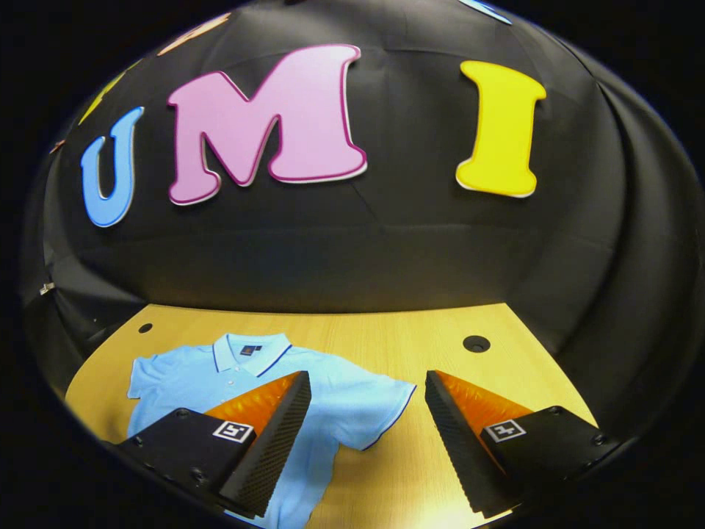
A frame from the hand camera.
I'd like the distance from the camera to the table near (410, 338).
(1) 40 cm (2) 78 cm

(1)

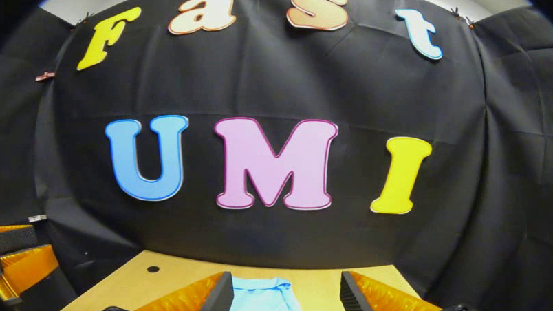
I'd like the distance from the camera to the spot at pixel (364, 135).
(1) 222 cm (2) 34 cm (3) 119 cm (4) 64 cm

(4)

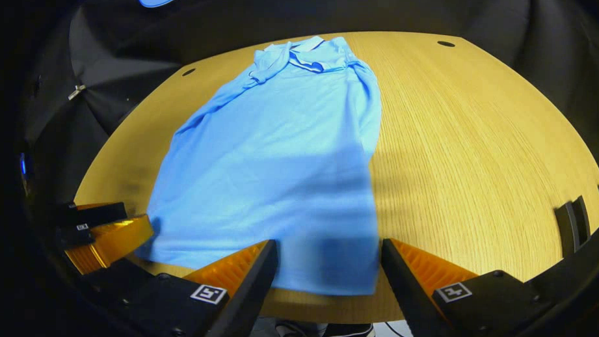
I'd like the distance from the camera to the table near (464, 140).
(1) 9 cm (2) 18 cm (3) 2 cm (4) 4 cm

(2)

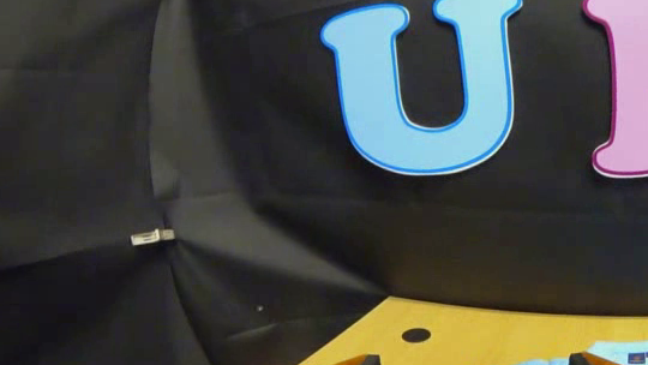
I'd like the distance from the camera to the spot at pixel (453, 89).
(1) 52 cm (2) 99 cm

(1)

